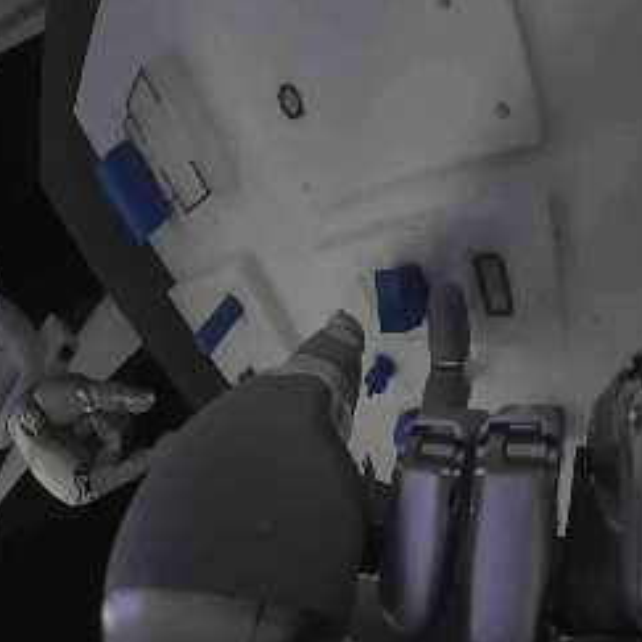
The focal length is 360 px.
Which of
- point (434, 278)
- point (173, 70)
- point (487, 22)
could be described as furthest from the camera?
point (173, 70)

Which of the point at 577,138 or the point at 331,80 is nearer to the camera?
the point at 577,138

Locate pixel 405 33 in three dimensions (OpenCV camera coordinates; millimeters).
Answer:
(23, -71, 96)

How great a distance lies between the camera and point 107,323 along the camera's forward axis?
1293 millimetres

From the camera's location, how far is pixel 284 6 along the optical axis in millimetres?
114

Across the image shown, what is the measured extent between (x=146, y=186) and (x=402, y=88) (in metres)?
0.210

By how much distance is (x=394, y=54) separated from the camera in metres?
0.102

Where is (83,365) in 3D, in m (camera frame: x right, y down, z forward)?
(-0.886, 0.109, 1.188)

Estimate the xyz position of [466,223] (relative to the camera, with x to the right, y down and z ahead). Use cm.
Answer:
(5.1, -2.9, 12.0)

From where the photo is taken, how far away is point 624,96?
7.0cm

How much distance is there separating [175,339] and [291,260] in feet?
1.098

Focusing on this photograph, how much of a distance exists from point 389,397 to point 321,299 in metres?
0.072

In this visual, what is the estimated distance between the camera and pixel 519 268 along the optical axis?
0.379ft

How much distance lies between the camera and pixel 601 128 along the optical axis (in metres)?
0.080

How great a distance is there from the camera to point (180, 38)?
16.2cm

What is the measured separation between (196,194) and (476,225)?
0.485ft

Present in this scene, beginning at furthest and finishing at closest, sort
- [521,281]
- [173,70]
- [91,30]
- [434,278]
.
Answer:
[91,30] > [173,70] > [434,278] > [521,281]

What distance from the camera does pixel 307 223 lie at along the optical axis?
0.613 ft

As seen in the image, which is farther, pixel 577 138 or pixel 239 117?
pixel 239 117

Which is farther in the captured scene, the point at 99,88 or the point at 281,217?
the point at 99,88

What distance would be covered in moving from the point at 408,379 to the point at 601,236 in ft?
0.441

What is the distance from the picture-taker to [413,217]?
0.460ft

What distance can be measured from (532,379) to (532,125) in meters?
0.098
